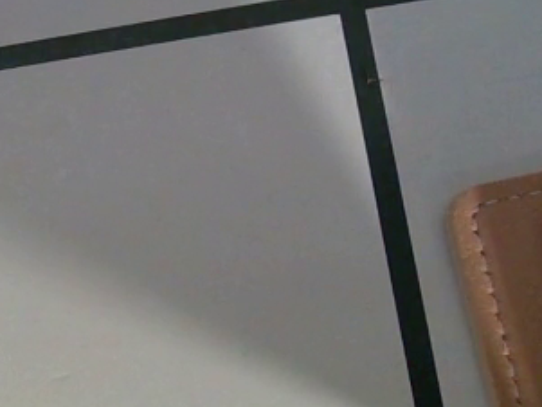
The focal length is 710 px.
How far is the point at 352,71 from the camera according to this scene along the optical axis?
11.2cm

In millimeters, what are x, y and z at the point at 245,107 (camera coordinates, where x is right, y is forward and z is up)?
(-4, 110, 15)

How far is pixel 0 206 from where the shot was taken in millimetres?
106

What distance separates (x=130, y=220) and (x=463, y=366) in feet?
0.172

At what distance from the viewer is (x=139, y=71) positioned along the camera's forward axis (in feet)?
0.363

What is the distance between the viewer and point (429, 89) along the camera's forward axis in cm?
11.2

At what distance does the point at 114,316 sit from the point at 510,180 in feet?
0.202

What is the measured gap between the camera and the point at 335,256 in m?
0.107

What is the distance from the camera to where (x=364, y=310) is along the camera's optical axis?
0.106m

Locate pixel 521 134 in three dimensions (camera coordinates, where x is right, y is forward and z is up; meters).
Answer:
(0.037, 0.111, 0.010)

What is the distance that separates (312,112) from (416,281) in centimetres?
2.9

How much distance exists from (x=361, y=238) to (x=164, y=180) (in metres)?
0.030

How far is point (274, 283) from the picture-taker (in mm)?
106

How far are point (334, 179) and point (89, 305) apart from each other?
4.1 cm

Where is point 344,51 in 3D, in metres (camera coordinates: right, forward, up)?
(0.011, 0.113, 0.023)

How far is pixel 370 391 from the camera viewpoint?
0.340 ft

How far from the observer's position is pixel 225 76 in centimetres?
11.1
